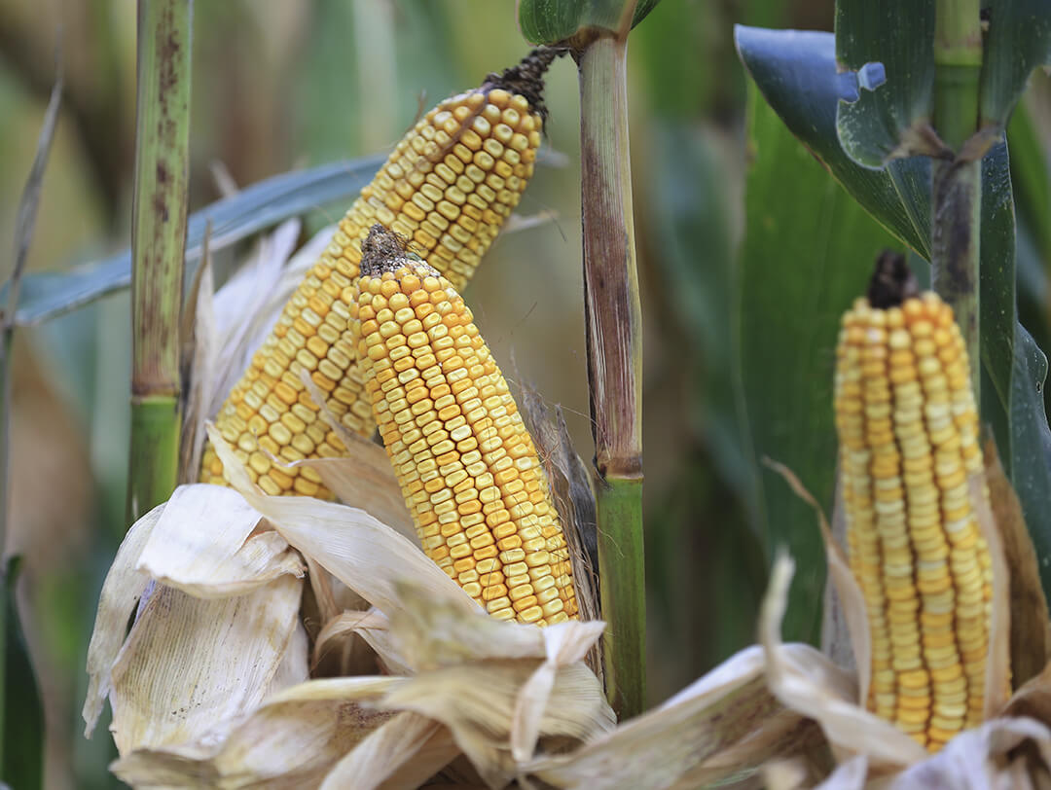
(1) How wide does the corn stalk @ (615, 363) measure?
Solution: 17 mm
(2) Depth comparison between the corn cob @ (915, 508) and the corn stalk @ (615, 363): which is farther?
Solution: the corn stalk
